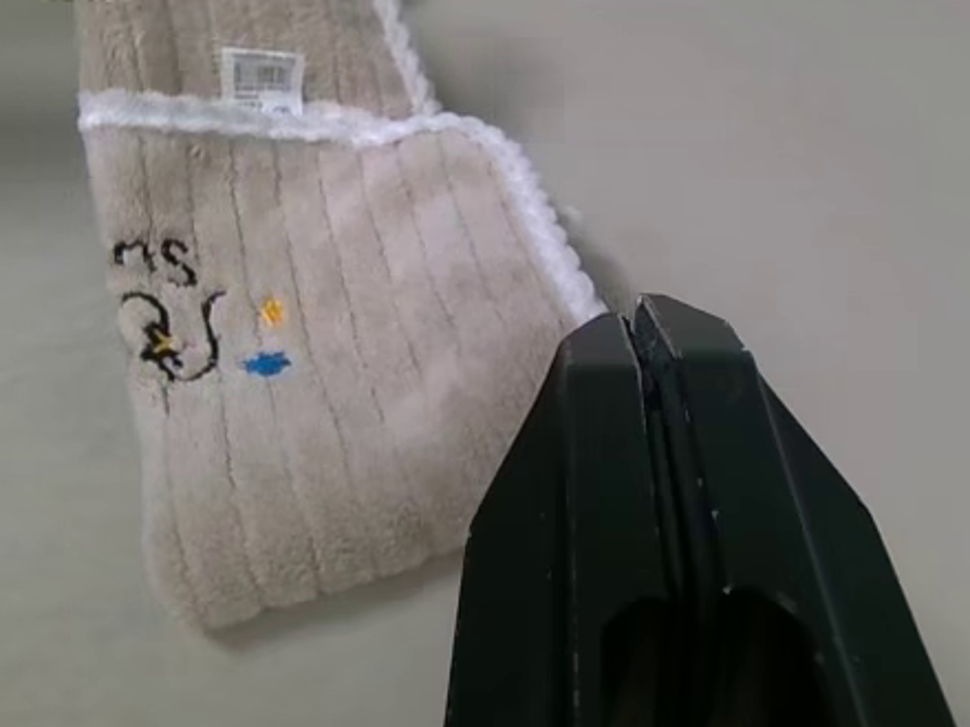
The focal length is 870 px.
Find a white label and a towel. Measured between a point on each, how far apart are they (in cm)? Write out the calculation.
White label: pixel (243, 84), depth ≈ 26.2 cm
Towel: pixel (234, 164), depth ≈ 25.2 cm
Difference across the image ≈ 2.5 cm
Depth difference = 26.2 - 25.2 = 1.0 cm
Straight-line distance = √(difference across the image² + depth difference²) = √(2.5² + 1.0²) = 2.7 cm
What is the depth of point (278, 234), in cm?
24.3
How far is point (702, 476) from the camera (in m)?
0.066
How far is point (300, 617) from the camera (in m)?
0.179
